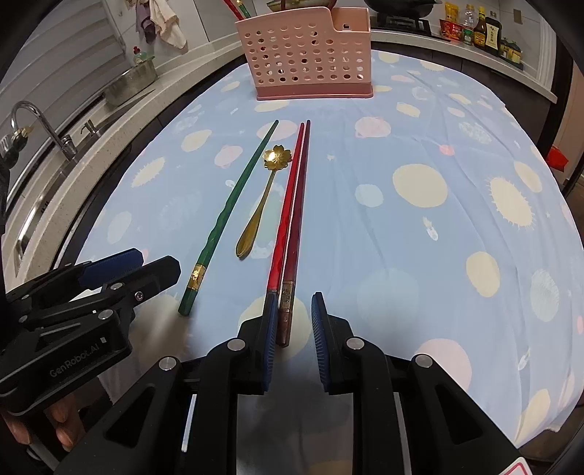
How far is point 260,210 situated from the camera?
0.18 meters

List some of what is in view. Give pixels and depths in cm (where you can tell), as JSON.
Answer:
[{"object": "darker red chopstick", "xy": [298, 205], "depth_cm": 17.5}, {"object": "steel pot", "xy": [133, 79]}, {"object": "green chopstick", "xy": [223, 218], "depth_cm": 18.3}]

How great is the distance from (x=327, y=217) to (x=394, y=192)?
0.06m

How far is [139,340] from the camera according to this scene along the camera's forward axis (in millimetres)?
138

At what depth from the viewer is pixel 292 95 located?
288 mm

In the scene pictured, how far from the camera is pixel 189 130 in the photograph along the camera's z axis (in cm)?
30.0

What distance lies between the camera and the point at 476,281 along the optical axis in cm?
11.7

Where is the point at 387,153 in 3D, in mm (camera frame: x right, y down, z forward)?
(90, -88, 192)

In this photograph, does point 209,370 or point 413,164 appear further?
point 413,164

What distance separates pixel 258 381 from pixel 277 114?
0.29 metres

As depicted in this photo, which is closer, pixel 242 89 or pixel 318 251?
pixel 318 251

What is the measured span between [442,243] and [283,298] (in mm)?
118

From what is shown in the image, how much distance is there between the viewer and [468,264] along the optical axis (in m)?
0.12

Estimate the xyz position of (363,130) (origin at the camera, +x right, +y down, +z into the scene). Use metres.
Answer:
(0.076, -0.126, 0.216)

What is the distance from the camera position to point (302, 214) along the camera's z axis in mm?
170

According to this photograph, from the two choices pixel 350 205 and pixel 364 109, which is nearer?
pixel 350 205

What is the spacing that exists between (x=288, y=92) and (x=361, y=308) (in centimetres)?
31.5

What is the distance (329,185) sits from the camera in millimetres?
181
